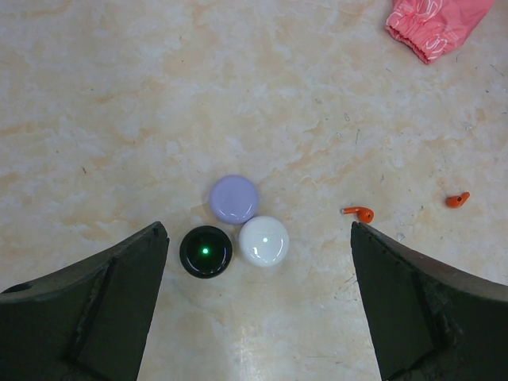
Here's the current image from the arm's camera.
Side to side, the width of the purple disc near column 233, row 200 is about 4.8cm.
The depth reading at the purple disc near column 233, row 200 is 29.9cm.
